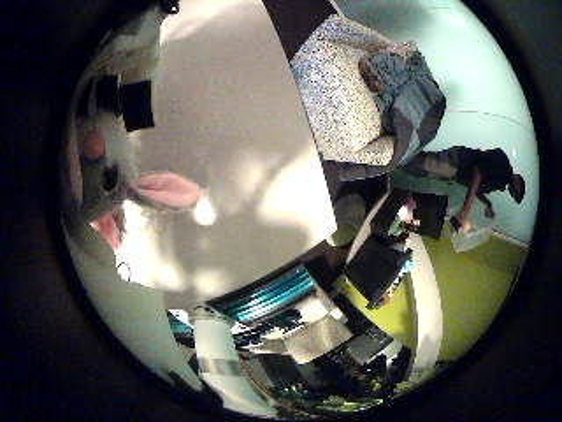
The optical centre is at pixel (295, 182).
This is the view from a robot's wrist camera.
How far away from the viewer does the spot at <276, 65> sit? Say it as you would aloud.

one hundred thirty-seven millimetres

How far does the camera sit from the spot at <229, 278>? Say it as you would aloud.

one hundred fifty-one millimetres

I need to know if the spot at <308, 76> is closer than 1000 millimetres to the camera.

yes

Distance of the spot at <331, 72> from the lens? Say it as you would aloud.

five hundred forty-four millimetres

